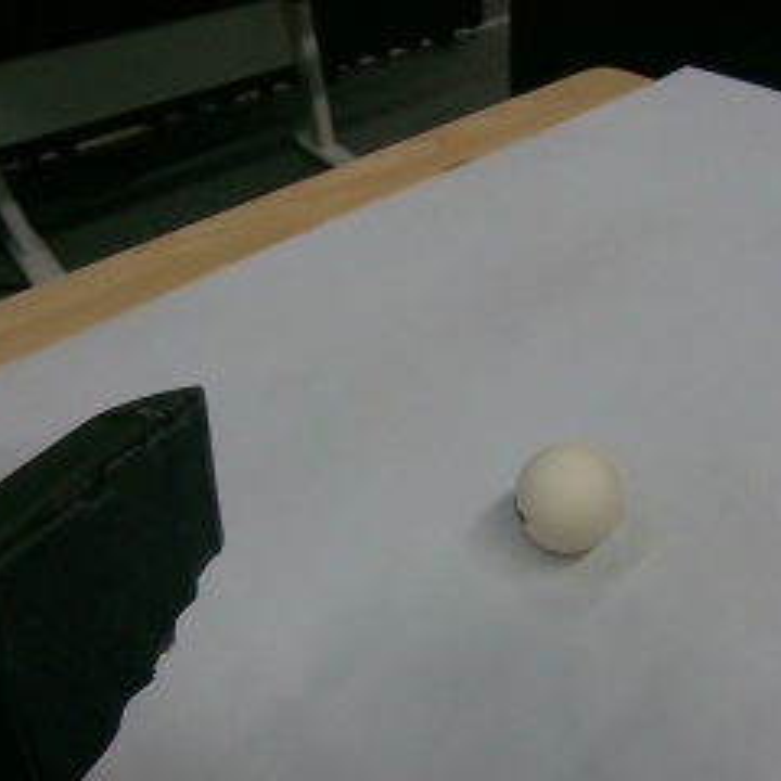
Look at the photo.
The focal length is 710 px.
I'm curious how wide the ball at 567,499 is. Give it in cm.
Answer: 3.9 cm
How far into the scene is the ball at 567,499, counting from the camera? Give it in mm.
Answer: 247 mm
